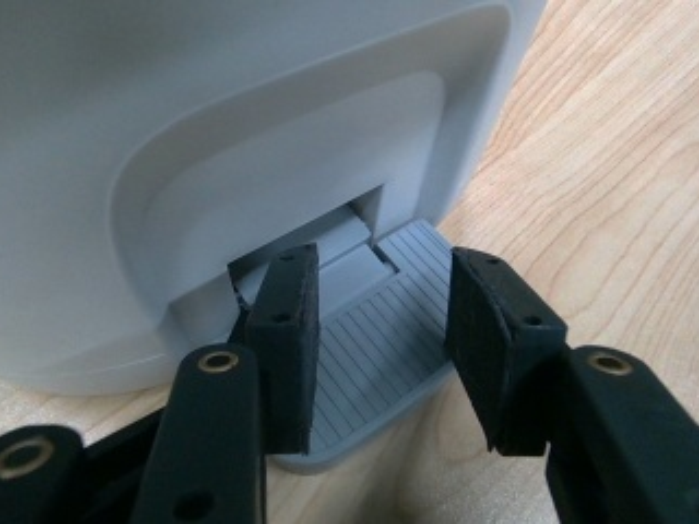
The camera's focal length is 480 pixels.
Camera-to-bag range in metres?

no bag visible

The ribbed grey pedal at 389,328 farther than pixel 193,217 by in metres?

0.025

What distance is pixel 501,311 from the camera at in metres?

0.075

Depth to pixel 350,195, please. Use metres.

0.104

